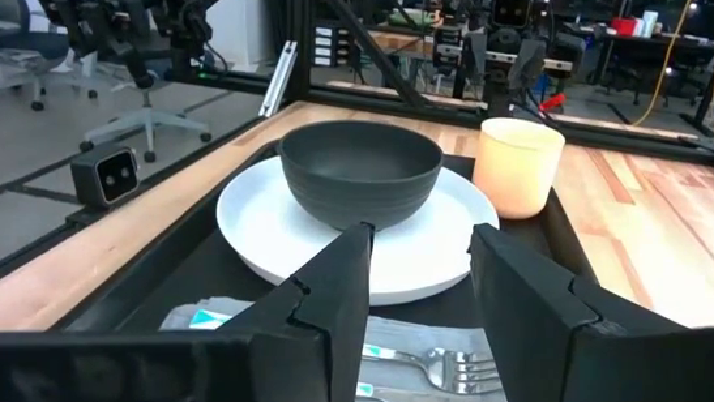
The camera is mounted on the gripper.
Prompt: to reach the napkin at (405, 337) the gripper should move how much each direction in its frame
I need it in mm. No need to be exact.
Response: Left: 0 mm; down: 154 mm; forward: 139 mm

Prompt: How far is the cup at (512, 169) beyond where the jaws currently end, along the gripper axis? I need it in mm. No need to be exact.
Response: 311 mm

Prompt: Is the cup at (512, 169) right of the gripper or left of it?
Response: Right

Prompt: How long is a straight line from the fingertips to the fork at (462, 373)? I need it in mm. No need to be exact.
Response: 199 mm

